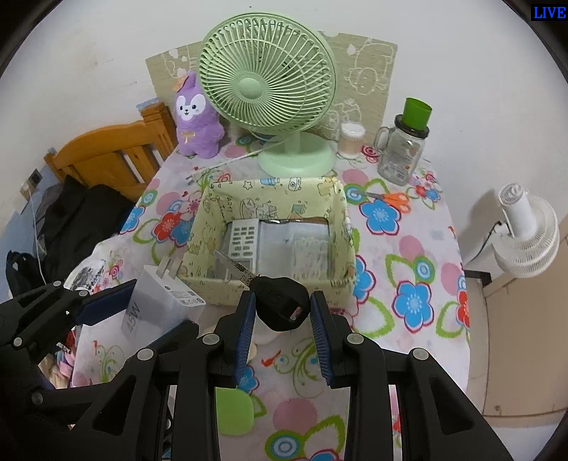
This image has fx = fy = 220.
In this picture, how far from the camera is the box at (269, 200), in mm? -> About 320 millimetres.
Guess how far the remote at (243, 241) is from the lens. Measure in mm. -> About 327 millimetres.
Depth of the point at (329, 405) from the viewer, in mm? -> About 226 millimetres.
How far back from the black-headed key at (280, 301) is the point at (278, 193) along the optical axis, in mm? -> About 189 millimetres.
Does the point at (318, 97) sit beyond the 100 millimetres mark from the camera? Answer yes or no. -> Yes.
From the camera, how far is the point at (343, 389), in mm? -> About 236 millimetres.
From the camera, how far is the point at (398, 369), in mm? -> About 62 millimetres.
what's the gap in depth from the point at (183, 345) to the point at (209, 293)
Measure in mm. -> About 146 millimetres.
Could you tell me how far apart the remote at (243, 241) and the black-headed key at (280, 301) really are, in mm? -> About 218 millimetres.
